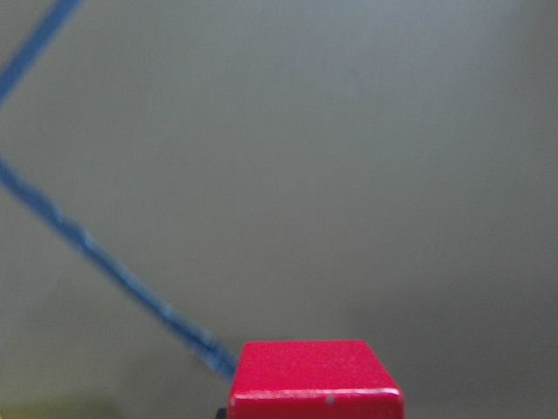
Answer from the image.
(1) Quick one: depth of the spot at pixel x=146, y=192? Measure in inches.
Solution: Depth: 7.8 inches.
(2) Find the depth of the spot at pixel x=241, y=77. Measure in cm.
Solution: About 20.1 centimeters from the camera.
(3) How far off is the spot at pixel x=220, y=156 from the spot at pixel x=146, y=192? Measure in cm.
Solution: Close to 4.0 centimeters.
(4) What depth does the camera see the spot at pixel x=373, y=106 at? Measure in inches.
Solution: It's about 7.9 inches away.
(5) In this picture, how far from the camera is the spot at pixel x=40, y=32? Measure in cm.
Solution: Its depth is about 20.1 centimeters.
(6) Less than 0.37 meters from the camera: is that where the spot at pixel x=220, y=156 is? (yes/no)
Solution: Yes.
